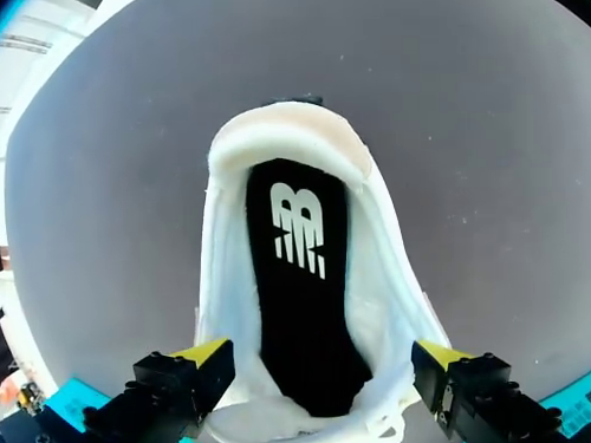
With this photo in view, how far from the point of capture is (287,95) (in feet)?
0.60

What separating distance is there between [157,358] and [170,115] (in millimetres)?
209

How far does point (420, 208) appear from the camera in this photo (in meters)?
0.17

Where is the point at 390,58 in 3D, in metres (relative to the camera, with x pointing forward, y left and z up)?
(0.164, -0.073, 0.138)

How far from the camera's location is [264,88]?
7.24 inches

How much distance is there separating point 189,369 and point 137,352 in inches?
10.61

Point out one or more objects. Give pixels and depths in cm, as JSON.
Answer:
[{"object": "black insole", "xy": [302, 314], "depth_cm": 15.4}]

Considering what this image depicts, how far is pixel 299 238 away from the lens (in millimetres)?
148

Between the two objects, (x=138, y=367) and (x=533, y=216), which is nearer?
(x=138, y=367)

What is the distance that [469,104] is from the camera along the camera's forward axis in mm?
156

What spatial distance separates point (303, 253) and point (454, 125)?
156 millimetres

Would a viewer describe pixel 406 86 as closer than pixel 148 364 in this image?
No

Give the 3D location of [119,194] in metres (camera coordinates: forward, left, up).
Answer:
(0.220, 0.189, 0.034)

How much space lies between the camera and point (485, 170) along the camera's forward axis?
0.522 feet

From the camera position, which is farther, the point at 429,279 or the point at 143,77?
the point at 143,77

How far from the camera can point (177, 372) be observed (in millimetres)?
63

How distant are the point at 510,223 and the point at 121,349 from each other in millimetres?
473

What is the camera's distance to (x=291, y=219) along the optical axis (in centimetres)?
14.7
